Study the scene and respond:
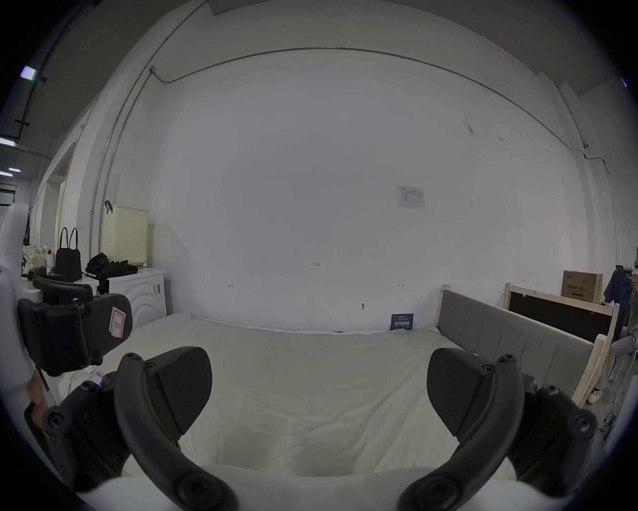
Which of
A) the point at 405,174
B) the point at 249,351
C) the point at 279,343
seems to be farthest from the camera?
the point at 405,174

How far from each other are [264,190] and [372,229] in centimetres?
82.4

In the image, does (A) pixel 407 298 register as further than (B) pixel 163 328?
Yes

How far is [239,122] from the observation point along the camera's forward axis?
135.8 cm

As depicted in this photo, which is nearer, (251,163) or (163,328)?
(163,328)

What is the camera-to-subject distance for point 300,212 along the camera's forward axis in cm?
135.2

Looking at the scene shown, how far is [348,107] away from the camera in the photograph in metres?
1.313

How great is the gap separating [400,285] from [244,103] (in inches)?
79.94

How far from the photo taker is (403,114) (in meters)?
1.292

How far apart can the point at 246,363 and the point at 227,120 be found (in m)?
1.866

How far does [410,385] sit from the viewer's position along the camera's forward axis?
0.655 meters

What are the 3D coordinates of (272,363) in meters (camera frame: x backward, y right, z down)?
(-0.849, -0.225, 0.522)

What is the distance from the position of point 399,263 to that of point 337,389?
0.957 m

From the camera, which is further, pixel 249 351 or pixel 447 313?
pixel 447 313

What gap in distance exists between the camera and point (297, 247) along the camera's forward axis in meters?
1.357

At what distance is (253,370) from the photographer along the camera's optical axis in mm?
767

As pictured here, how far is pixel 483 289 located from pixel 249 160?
2211 mm

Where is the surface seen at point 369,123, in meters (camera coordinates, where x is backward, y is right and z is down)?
(-1.310, 0.402, -1.054)

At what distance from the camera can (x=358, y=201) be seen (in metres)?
1.335

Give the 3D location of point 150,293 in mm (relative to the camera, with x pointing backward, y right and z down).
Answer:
(-1108, -1268, 282)

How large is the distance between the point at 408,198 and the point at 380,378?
1.193 meters

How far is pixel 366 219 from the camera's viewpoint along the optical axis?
4.385 feet

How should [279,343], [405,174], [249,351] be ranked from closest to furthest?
[249,351], [279,343], [405,174]
